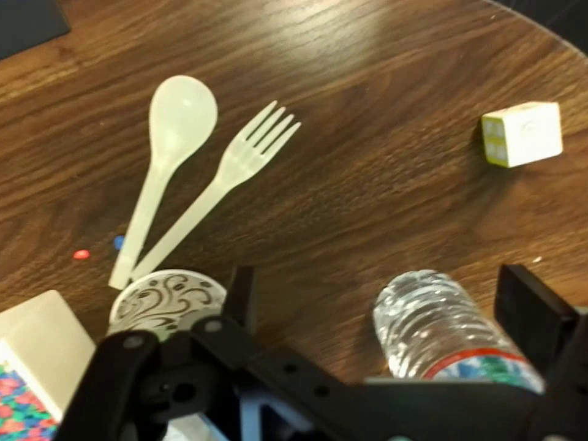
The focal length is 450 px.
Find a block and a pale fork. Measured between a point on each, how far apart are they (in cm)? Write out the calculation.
Block: pixel (520, 127), depth ≈ 25.1 cm
Pale fork: pixel (256, 143), depth ≈ 27.4 cm
Gap across the image ≈ 14.9 cm
Depth gap = 27.4 − 25.1 = 2.3 cm
Total distance = √(gap across the image² + depth gap²) = √(14.9² + 2.3²) = 15.1 cm
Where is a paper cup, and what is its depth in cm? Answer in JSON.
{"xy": [175, 296], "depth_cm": 27.4}
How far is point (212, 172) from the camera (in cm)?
28.0
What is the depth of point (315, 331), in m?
0.32
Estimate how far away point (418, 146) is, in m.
0.28
